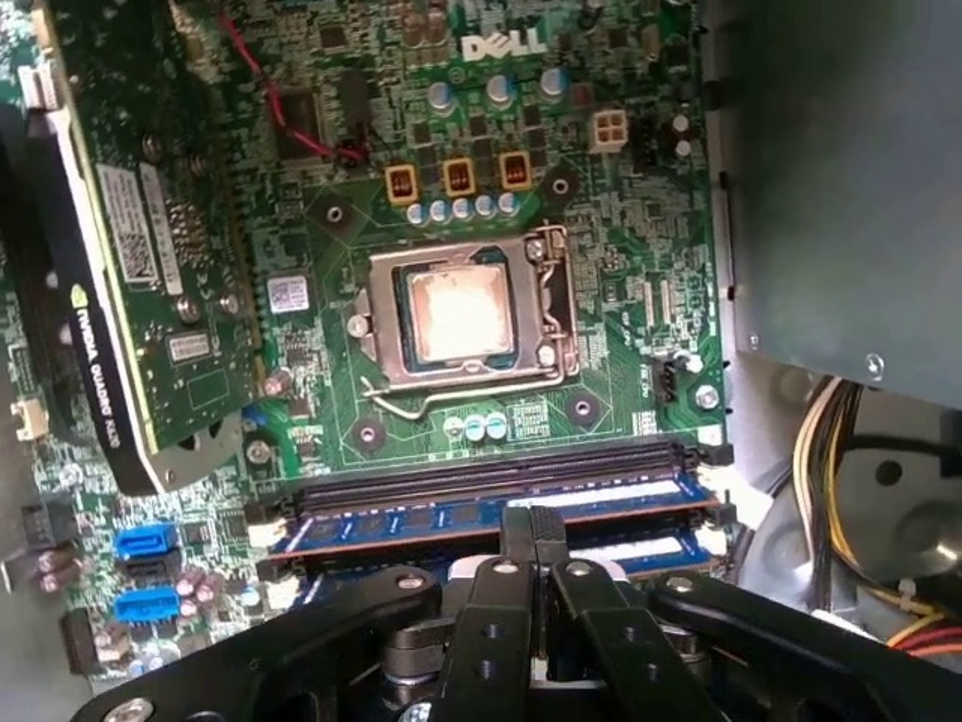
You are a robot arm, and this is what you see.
Would you mind estimating how wide the CPU socket at (469, 312) is? Roughly is fine.
5 centimetres.
The length of the CPU socket at (469, 312) is what? Roughly is fine.
7 centimetres.
Estimate the real-world distance between the CPU socket at (469, 312) and the motherboard at (402, 232). Roughly is fine.
3 centimetres.
